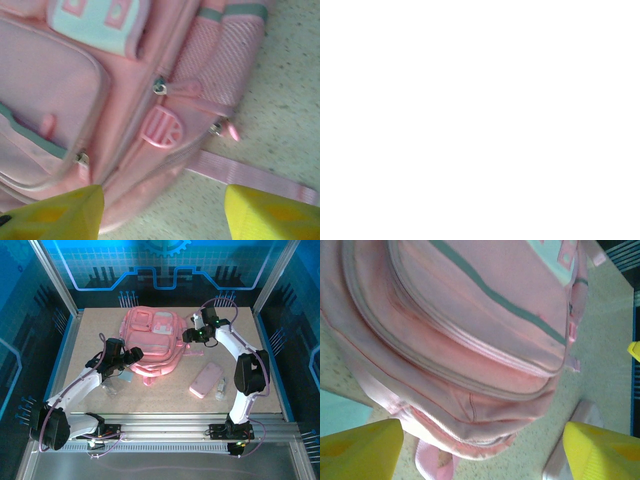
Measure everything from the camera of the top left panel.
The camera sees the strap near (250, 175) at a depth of 19.3 cm.
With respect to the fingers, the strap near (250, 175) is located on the right.
